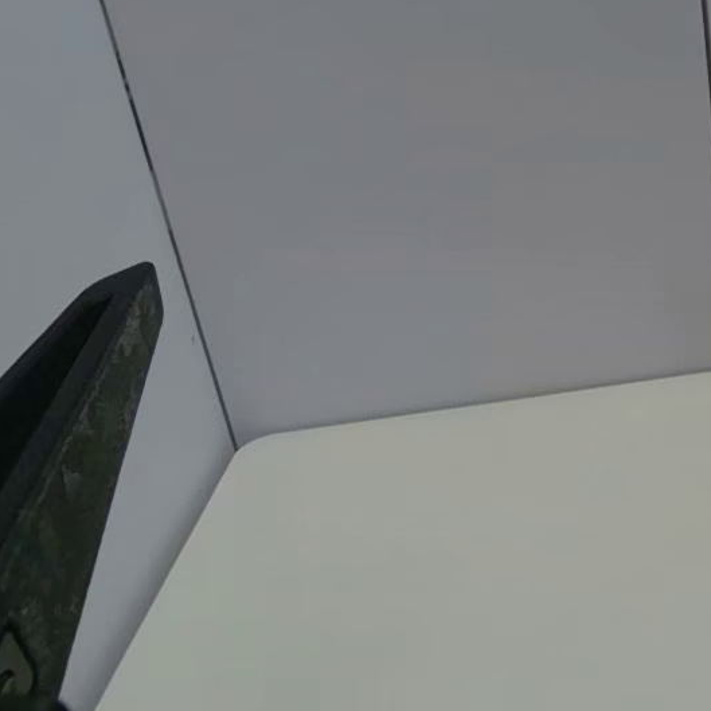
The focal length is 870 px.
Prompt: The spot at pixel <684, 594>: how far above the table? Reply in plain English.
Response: Measured up from the table, the spot at pixel <684, 594> is at 0.0in.

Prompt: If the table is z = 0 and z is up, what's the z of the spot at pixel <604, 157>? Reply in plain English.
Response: Measured up from the table, the spot at pixel <604, 157> is at 6.8in.

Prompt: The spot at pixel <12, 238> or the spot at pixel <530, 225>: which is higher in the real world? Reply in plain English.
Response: Of the spot at pixel <12, 238> and the spot at pixel <530, 225>, the spot at pixel <12, 238> is higher.

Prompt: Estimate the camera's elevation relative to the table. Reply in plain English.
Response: The camera is 12.0in above the table.

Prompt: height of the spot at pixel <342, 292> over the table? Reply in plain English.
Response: Relative to the table, the height of the spot at pixel <342, 292> is 4.3in.

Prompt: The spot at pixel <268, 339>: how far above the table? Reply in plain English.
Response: Measured up from the table, the spot at pixel <268, 339> is at 3.2in.

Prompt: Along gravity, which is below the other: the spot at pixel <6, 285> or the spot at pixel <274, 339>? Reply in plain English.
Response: Of the spot at pixel <6, 285> and the spot at pixel <274, 339>, the spot at pixel <274, 339> is lower.

